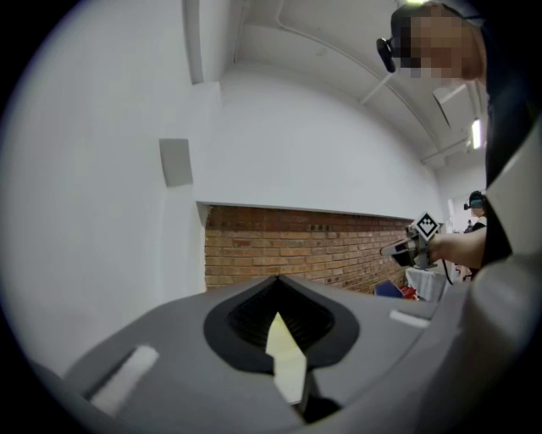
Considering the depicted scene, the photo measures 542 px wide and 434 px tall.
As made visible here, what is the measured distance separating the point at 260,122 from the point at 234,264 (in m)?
0.961

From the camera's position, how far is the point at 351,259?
94.4cm

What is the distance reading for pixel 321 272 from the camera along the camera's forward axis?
2.834ft

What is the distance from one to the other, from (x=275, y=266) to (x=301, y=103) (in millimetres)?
1351

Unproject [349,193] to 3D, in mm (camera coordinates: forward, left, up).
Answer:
(852, -556, 154)

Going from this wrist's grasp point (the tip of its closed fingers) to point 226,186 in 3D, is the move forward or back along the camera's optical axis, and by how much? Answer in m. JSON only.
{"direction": "forward", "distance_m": 0.542}

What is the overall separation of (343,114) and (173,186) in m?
1.622

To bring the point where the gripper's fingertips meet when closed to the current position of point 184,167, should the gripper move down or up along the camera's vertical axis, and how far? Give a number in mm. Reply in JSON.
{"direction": "up", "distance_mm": 272}

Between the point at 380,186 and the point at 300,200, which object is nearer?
the point at 300,200

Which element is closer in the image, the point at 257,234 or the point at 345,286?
the point at 257,234

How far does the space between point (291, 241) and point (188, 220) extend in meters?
0.634

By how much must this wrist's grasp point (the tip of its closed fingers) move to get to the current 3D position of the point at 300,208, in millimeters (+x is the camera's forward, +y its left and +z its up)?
(632, -147, 92)

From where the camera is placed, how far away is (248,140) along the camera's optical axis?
724 millimetres

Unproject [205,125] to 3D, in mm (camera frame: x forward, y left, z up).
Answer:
(555, 374, 487)

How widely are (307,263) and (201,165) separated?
35.96 inches

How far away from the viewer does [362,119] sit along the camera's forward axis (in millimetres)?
1127

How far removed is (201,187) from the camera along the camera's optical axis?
2.025ft

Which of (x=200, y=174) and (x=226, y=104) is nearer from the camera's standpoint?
(x=200, y=174)

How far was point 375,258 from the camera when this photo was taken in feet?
3.344

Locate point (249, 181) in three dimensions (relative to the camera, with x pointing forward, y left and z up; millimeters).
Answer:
(686, 138, 183)

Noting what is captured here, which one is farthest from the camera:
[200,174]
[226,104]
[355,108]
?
[355,108]

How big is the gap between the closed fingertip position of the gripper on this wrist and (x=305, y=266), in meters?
0.825

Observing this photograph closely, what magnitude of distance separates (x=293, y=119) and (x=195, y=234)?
3.431ft

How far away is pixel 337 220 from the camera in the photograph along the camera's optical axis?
967 mm

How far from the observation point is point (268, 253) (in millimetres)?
799

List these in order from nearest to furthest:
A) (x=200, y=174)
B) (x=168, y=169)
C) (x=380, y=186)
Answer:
(x=168, y=169), (x=200, y=174), (x=380, y=186)

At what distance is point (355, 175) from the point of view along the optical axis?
90.0cm
